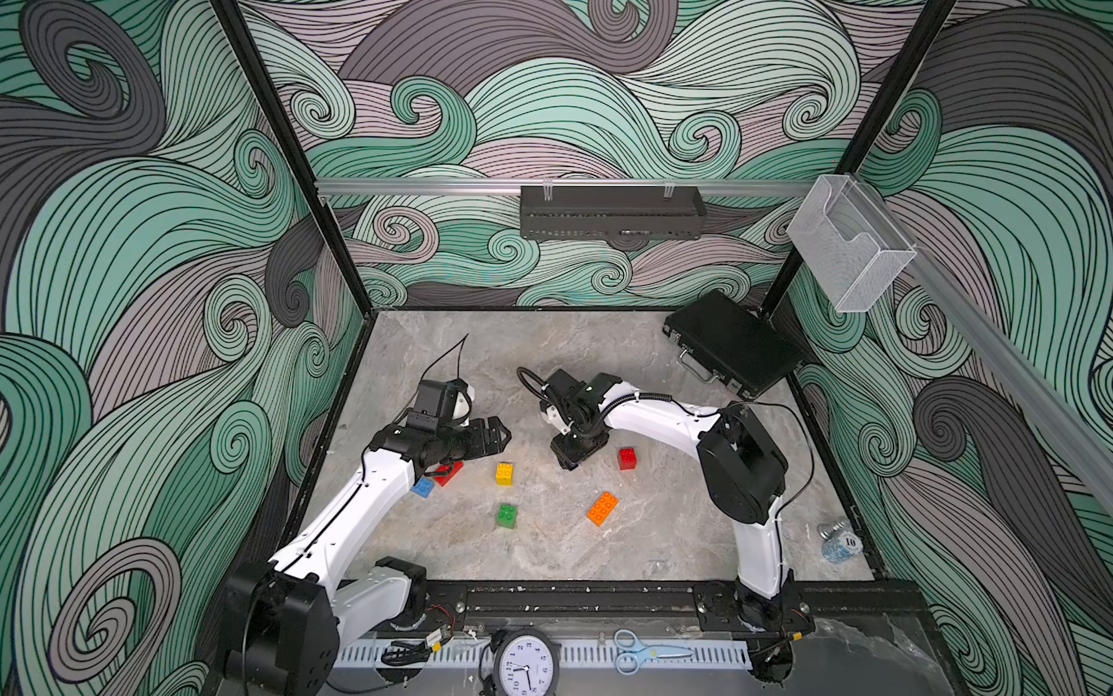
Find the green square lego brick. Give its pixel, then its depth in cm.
(506, 514), 82.2 cm
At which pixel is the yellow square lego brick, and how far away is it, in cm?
(505, 472), 88.0 cm
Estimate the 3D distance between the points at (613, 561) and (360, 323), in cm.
95.4
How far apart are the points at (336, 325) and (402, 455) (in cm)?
70.2
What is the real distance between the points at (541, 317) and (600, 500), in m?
0.548
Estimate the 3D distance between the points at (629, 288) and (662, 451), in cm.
49.9
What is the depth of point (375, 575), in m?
0.612
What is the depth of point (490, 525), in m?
0.849
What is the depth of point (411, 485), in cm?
56.9
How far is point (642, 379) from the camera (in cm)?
108.5
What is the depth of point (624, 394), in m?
0.625
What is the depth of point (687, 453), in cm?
55.6
